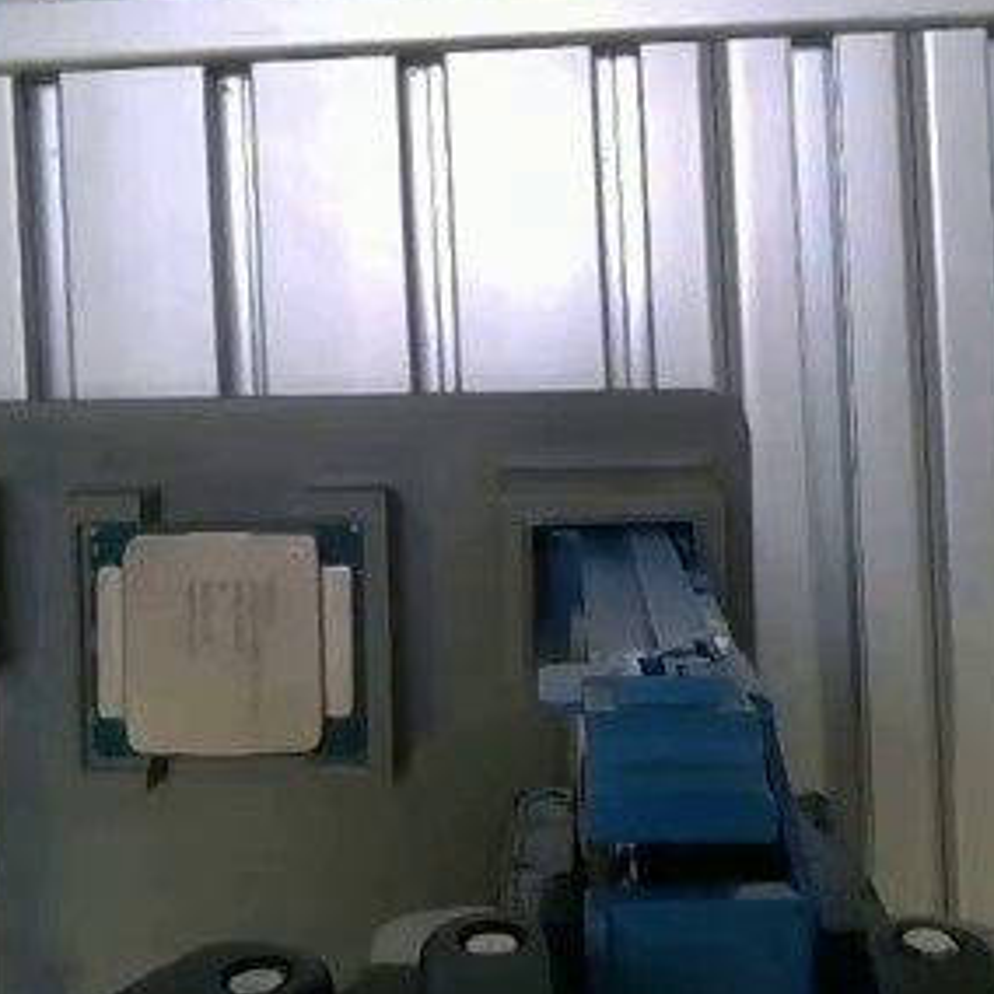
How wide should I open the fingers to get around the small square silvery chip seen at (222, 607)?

1.5 inches

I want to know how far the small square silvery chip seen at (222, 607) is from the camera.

10.1 inches

